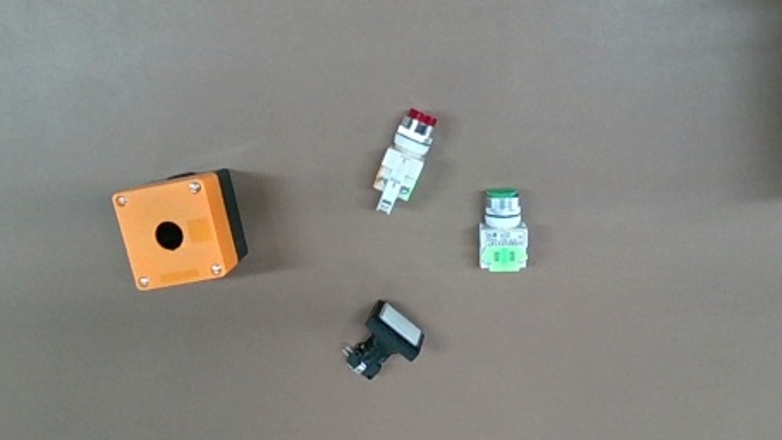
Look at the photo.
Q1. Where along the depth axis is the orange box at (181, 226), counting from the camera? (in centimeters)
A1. Around 50 cm.

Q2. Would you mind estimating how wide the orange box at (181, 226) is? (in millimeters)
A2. 89 mm, roughly.

